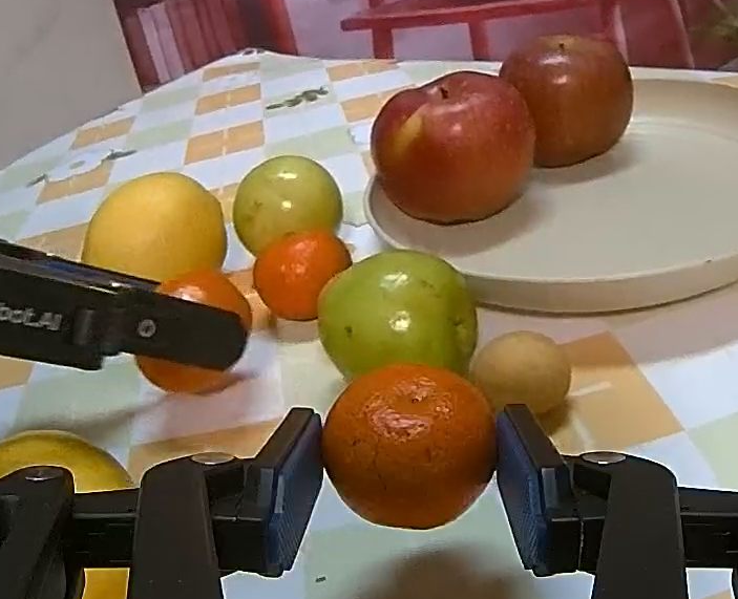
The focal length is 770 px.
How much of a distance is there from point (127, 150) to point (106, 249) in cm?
27.0

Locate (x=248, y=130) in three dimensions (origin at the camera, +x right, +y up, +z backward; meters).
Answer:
(-0.083, 0.114, -0.524)

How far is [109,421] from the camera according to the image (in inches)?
10.62

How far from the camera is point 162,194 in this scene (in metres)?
0.30

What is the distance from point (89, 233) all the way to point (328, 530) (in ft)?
0.55

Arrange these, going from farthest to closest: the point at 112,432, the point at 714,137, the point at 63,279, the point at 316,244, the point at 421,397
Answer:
the point at 714,137
the point at 316,244
the point at 112,432
the point at 63,279
the point at 421,397

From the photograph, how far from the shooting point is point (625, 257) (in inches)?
10.94

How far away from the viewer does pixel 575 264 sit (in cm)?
28.2

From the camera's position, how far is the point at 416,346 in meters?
0.22

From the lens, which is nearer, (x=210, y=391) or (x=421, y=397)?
(x=421, y=397)

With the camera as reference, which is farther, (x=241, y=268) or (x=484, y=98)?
(x=241, y=268)

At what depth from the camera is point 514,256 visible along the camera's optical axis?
0.30 m

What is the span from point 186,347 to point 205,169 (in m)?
0.28

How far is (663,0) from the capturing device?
0.94 meters

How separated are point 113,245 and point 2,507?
22.6cm

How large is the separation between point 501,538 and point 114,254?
0.615 ft

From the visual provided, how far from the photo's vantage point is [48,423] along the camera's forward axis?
0.28 m

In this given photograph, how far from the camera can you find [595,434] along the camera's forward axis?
0.21m

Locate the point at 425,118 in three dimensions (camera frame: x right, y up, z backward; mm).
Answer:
(22, 70, -297)

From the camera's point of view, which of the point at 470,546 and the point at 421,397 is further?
the point at 470,546

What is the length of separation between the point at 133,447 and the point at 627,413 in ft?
0.52

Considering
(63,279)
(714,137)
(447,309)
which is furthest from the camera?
(714,137)

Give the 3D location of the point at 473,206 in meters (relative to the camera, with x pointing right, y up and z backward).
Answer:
(0.042, 0.037, -0.311)
